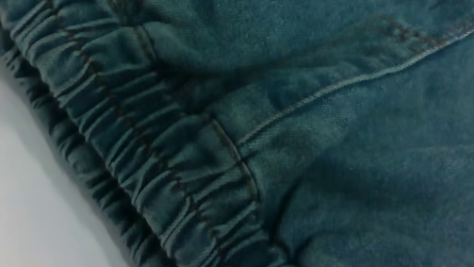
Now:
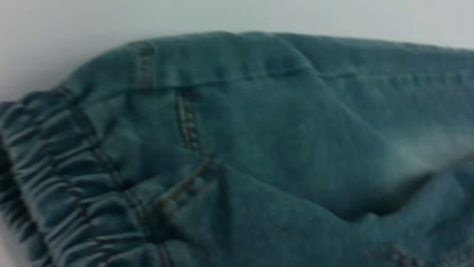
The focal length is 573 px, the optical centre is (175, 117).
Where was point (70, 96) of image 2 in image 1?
out of view
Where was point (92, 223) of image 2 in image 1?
[60, 14]
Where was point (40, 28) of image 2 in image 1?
out of view
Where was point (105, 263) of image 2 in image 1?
[79, 51]
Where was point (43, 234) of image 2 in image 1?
[8, 29]
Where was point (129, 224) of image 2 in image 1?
[101, 11]
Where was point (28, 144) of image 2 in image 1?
out of view
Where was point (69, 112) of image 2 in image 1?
out of view
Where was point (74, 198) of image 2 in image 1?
out of view
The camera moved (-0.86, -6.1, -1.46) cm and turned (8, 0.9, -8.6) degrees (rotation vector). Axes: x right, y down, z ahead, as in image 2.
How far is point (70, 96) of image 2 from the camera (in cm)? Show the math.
Same point in image 1: out of view, so can't triangulate
Depth ≈ 26.9 cm
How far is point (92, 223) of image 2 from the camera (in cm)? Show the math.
Same point in image 1: (60, 14)
Lens distortion: small
Without the rotation = (60, 14) rotated by (-8, -0.9, 8.6) degrees = (63, 78)
Disparity in y = 78 - 223 = -145 px
Pixels from centre = 78 - 117 = -39 px
Depth = (focal length × move down - pixels from centre × move ahead) / disparity = (573 × (-6.1) - (-39) × (-1.46)) / (-145) = (-3495.3 - 56.94) / (-145) = -3552.24 / (-145) = 24.5 cm
